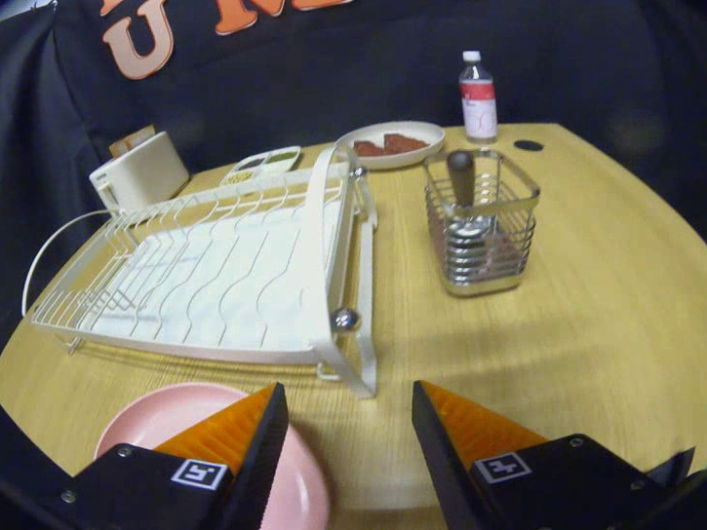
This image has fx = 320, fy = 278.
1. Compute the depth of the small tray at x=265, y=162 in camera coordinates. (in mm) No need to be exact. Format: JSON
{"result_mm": 578}
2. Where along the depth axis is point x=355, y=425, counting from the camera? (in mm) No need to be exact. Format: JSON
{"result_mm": 179}
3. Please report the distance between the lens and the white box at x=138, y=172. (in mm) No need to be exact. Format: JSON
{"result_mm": 483}
